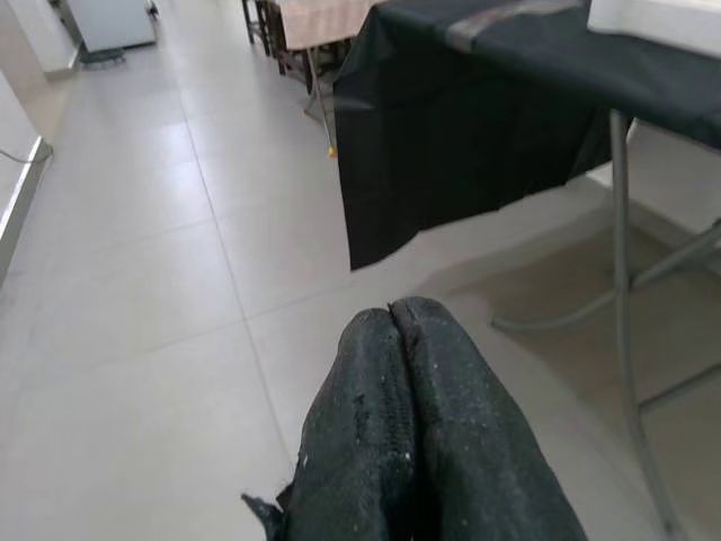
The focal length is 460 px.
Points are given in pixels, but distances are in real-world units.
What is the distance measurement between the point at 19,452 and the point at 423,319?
1175 millimetres

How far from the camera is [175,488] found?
0.856 m

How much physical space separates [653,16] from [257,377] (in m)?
0.933

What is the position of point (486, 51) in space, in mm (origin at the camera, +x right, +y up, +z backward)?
(142, 257, -539)

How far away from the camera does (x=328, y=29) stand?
139.3 cm

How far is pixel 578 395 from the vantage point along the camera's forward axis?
91.6cm

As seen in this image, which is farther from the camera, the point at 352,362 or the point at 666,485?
the point at 666,485

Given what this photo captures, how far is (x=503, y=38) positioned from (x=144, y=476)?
3.129ft

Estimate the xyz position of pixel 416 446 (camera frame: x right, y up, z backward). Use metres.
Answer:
(0.007, -0.025, -0.063)

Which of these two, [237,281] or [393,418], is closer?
[393,418]

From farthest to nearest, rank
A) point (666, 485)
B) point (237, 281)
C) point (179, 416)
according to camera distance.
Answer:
point (237, 281) → point (179, 416) → point (666, 485)

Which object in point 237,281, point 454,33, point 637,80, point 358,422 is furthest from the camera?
point 237,281

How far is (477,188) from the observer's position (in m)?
0.957

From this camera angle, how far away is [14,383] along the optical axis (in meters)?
1.062

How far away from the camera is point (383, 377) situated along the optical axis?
70mm

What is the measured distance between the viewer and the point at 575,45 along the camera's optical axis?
1.561ft

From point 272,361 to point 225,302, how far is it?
10.06 inches

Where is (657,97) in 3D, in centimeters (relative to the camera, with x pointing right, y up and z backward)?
(24.7, 14.5, -38.6)

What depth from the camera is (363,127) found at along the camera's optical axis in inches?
31.81

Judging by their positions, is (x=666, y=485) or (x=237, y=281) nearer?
(x=666, y=485)

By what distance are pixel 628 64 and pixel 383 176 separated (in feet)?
1.556

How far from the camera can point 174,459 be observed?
2.951 feet
